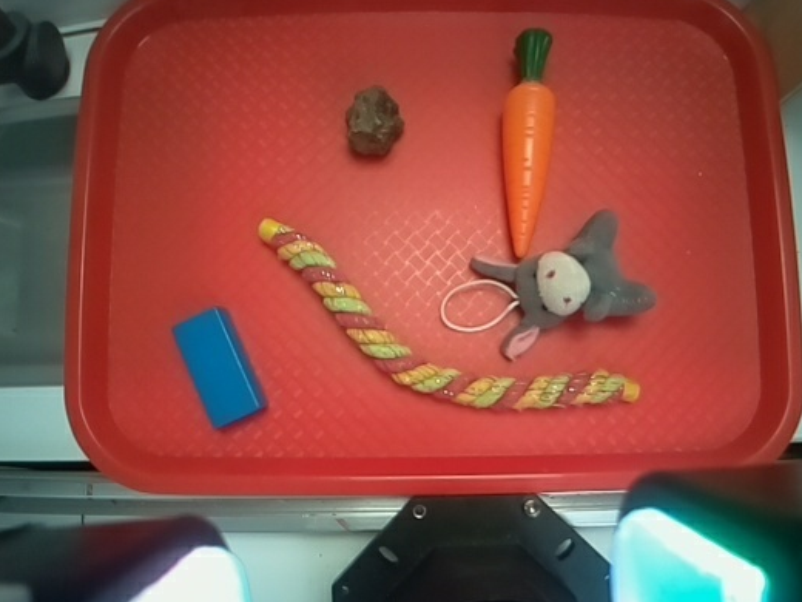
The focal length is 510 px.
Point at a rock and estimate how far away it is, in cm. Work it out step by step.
Pixel: (372, 122)
Opposite edges: (374, 87), (374, 158)
Apparent size = 158 - 87 = 71 px
Physical size ~ 3.9 cm
Depth = focal length * physical size / apparent size = 510 * 3.9 / 71 = 28.0 cm
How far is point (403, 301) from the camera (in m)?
0.29
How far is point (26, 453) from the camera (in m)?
0.31
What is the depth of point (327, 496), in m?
0.30
